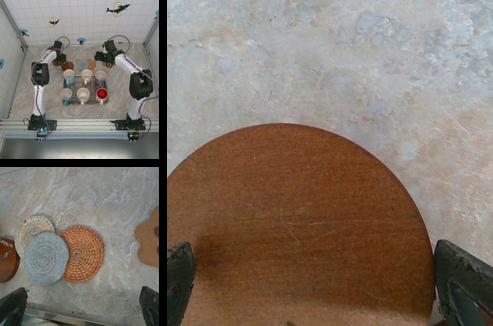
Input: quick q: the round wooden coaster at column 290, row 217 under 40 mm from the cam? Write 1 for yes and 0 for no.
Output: 0
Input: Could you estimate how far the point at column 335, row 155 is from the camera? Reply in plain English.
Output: Close to 93 mm.
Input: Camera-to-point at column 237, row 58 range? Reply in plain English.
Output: Roughly 106 mm from the viewpoint.
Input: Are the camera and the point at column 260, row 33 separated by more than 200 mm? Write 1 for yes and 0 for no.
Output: 0
